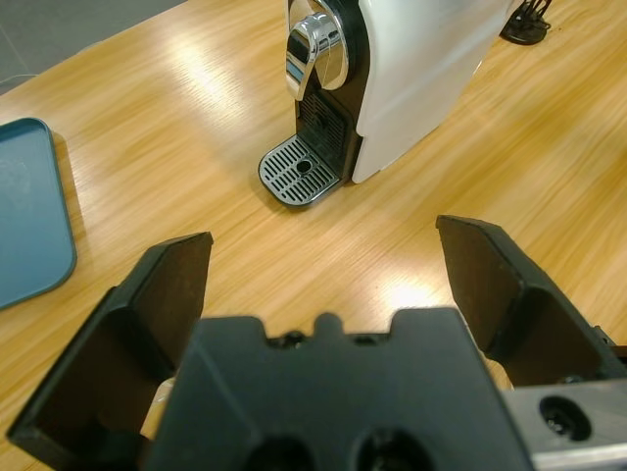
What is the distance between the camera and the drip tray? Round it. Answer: 14 inches
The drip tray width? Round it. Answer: 3 inches
